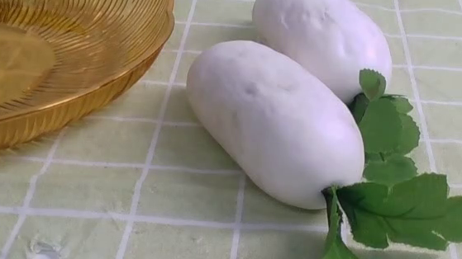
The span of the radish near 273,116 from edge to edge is 5.5 cm.
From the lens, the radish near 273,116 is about 33.1 cm away.
